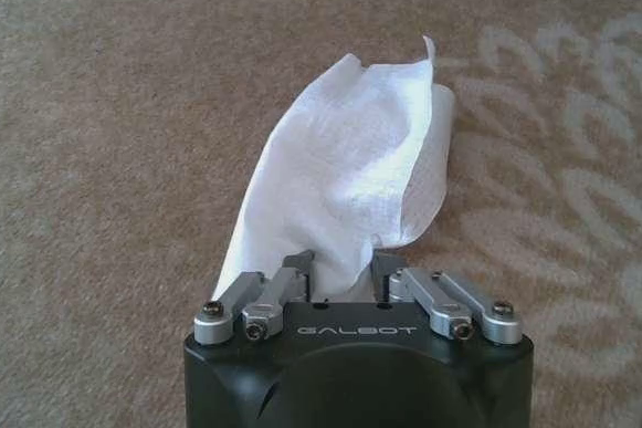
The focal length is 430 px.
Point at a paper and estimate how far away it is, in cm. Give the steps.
Position in the image: (348, 163)
Edge pixels: (263, 149), (441, 206)
Size in the image = √((441 - 263)² + (206 - 149)²) = 187 px
Actual size ≈ 10.0 cm
Depth = focal length · actual size / size in the image = 430 · 10.0 / 187 = 23.0 cm
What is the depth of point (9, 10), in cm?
34.3
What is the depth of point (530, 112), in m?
0.270
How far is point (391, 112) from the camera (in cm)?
24.7
